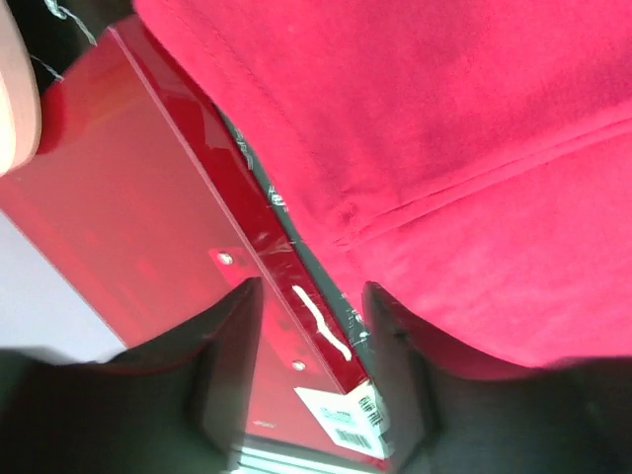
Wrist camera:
the white label @ (354, 419) left-right offset - right: 2.6 centimetres
camera range to the white label @ (354, 419) - 25.2 centimetres
